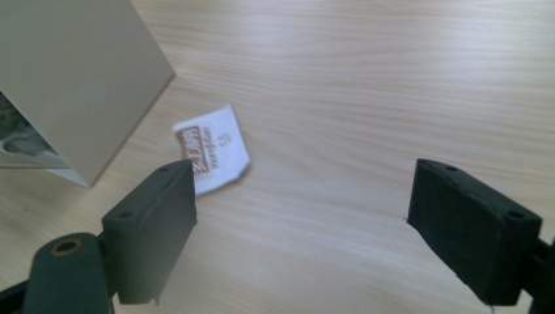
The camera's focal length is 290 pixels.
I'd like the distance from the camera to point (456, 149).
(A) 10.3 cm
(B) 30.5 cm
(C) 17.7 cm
C
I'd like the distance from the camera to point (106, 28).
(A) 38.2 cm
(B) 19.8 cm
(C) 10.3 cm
B
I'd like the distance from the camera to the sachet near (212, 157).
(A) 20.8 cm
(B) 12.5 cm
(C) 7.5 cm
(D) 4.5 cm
A
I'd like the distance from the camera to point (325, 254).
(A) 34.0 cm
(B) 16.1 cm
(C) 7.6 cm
B
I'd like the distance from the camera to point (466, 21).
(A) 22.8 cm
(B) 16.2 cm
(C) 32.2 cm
A
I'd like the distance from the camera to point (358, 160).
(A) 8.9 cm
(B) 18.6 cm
B
